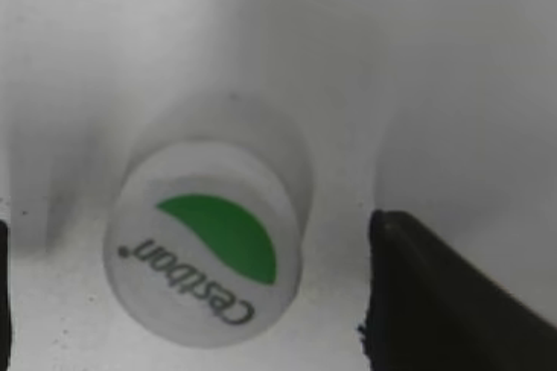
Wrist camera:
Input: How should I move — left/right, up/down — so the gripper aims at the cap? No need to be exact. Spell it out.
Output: right two millimetres / up twelve millimetres
